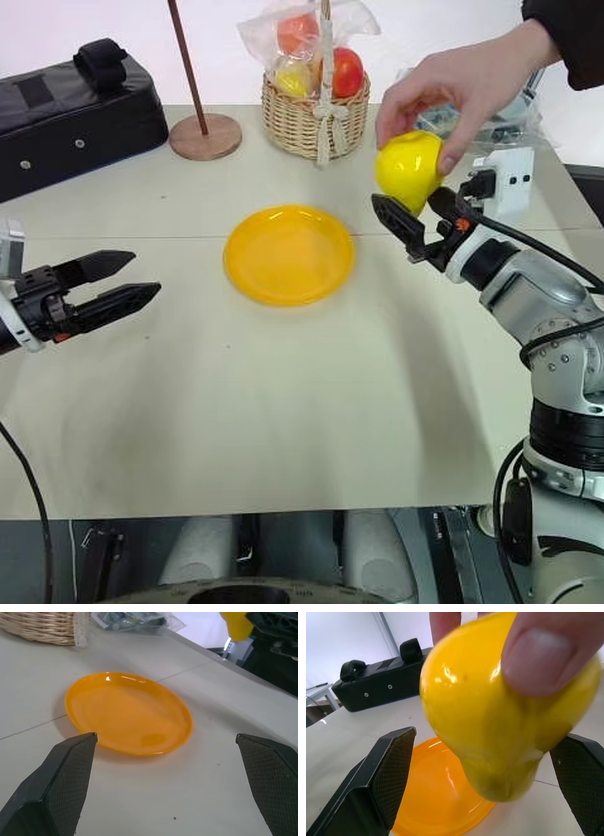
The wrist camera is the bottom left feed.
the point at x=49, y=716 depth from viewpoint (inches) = 11.3
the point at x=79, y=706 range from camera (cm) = 30.7
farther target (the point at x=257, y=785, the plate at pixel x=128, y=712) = plate at pixel x=128, y=712
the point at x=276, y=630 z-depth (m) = 0.277
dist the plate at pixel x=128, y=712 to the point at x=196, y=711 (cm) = 14.8
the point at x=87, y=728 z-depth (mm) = 277
